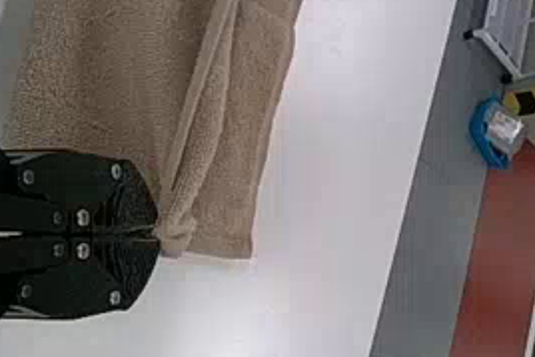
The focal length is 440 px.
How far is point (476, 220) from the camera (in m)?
2.108
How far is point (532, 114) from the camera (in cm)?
212.5
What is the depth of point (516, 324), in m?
2.478
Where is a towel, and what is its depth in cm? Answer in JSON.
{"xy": [114, 84], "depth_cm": 25.4}
